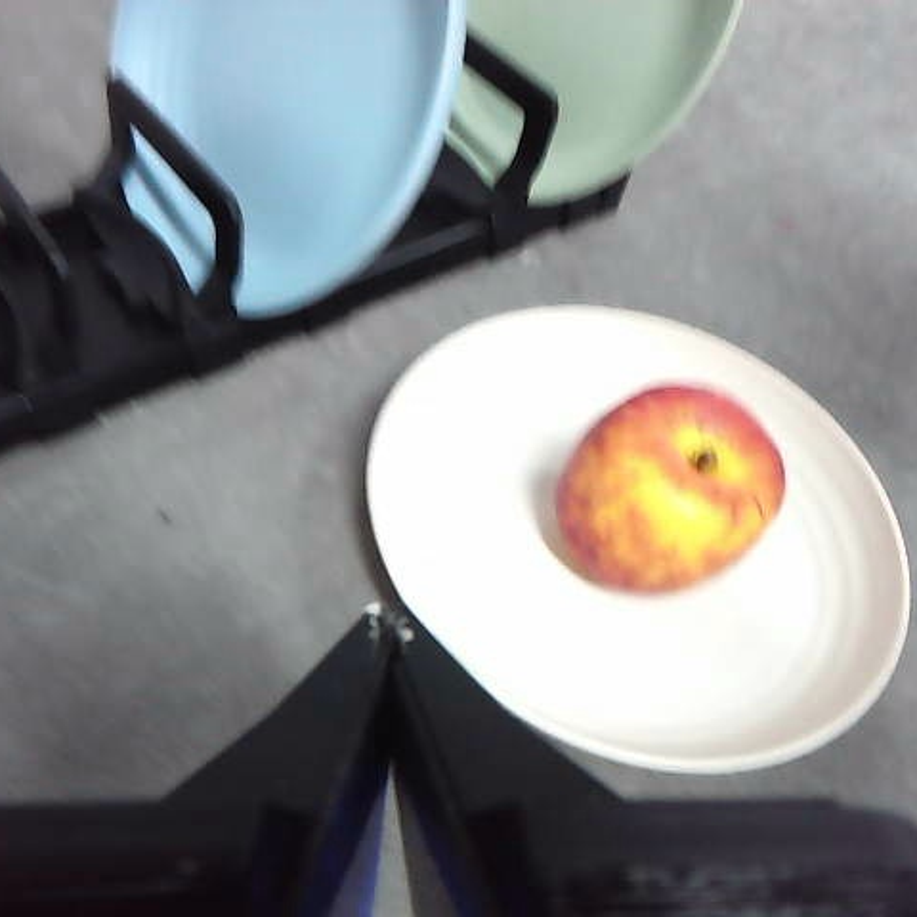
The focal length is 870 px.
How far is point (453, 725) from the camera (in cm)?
9.2
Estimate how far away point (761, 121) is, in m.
0.564
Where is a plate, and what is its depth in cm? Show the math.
Location: (738, 669)
Opposite edges: (445, 339), (838, 732)
Size in the image = √((838 - 445)² + (732 - 339)²) = 556 px
Actual size ≈ 20.4 cm
Depth = focal length × actual size / size in the image = 870 × 20.4 / 556 = 31.9 cm
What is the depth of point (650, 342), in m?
0.392
